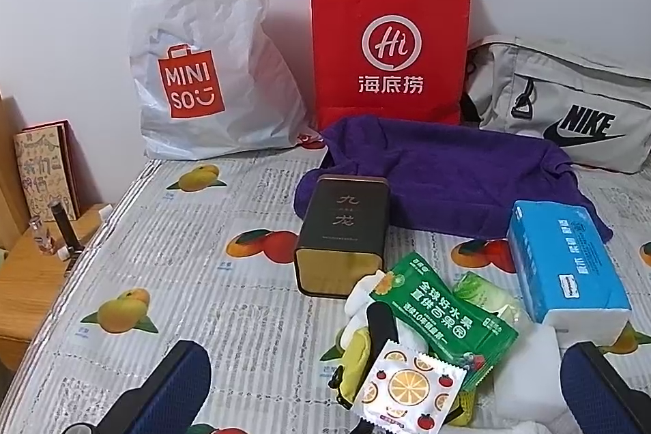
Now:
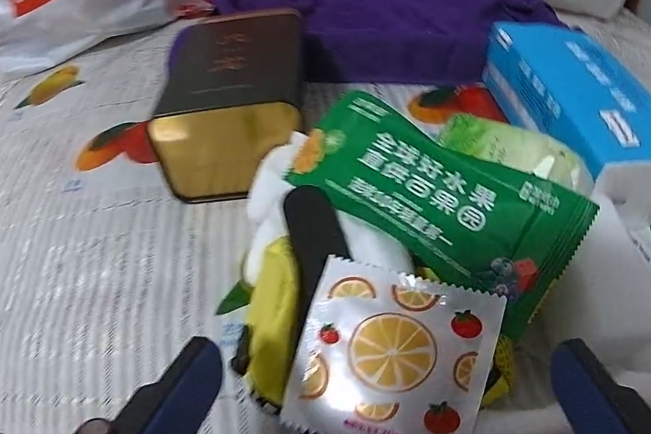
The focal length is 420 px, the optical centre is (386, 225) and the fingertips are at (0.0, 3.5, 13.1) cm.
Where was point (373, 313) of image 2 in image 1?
[403, 368]
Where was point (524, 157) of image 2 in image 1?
[494, 303]
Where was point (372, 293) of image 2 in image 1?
[405, 359]
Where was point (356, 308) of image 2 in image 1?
[396, 365]
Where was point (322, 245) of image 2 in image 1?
[385, 334]
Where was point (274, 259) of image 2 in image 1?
[359, 337]
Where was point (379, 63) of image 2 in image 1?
[436, 221]
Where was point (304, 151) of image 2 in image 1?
[382, 282]
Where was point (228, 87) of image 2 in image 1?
[343, 238]
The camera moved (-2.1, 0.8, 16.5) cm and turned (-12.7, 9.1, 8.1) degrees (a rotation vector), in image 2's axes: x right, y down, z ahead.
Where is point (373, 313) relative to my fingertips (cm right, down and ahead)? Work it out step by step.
In image 1: (403, 368)
Lens distortion: too large to triangulate
Depth by eye ≈ 13.9 cm
Right of the camera = (x - centre x) × depth / focal length = (373 - 386) × 13.9 / 420 = -0.4 cm
Down from the camera = (y - centre y) × depth / focal length = (313 - 225) × 13.9 / 420 = 2.9 cm
Offset = (right, down, depth) - fingertips = (-0.4, 2.9, 13.9) - (0.0, 3.5, 13.1) = (-0.4, -0.6, 0.8) cm
Between the fingers? maybe
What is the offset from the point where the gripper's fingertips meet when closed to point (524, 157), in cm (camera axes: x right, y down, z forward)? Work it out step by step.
In image 1: (494, 303)
Lens distortion: small
With the camera's turn undone = (494, 303) rotated by (12.7, -9.1, -8.1) degrees = (427, 198)
Shift in x = 427 - 524 = -97 px
Pixels from centre = 427 - 386 = 41 px
Depth = (focal length × move right - pixels from centre × move ahead) / shift = (420 × (-2.1) - 41 × 16.5) / (-97) = (-882 - 676.5) / (-97) = -1558.5 / (-97) = 16.1 cm
Right of the camera ≈ 5.5 cm
Down from the camera ≈ -2.7 cm
Offset = (right, down, depth) - fingertips = (5.5, -2.7, 16.1) - (0.0, 3.5, 13.1) = (5.5, -6.2, 3.0) cm
Between the fingers? no
